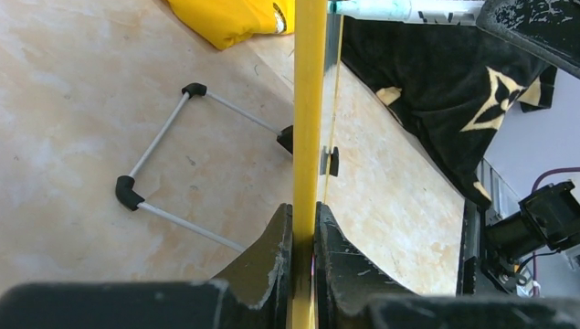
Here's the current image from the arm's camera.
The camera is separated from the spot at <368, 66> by 26.4 in.
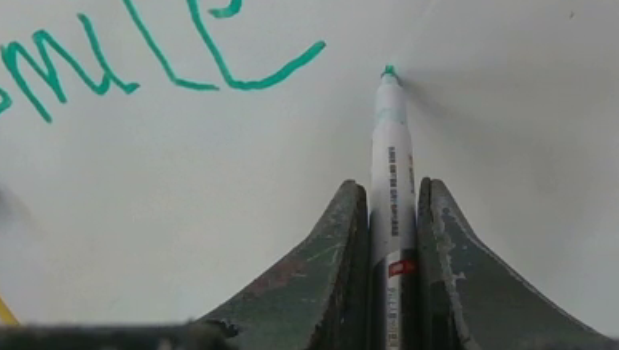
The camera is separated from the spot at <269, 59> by 8.1 in.
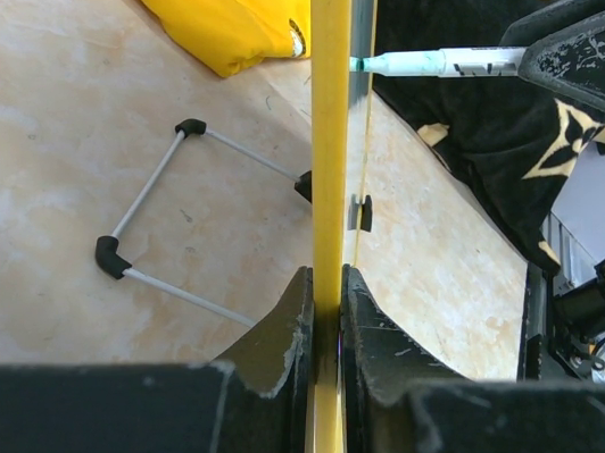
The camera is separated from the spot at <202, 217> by 13.3 in.
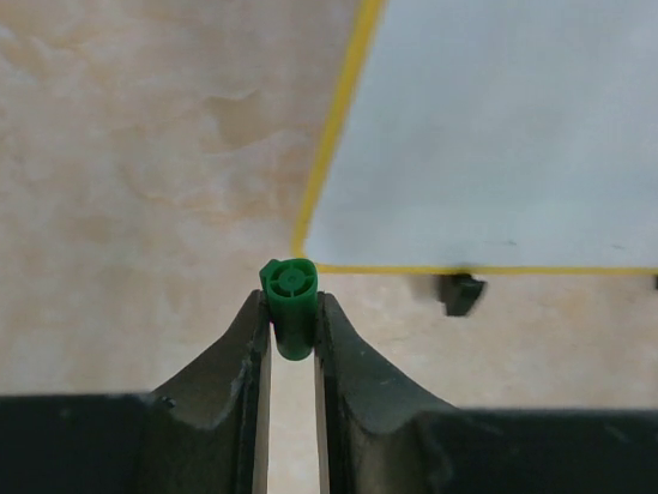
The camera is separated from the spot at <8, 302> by 10.2 in.
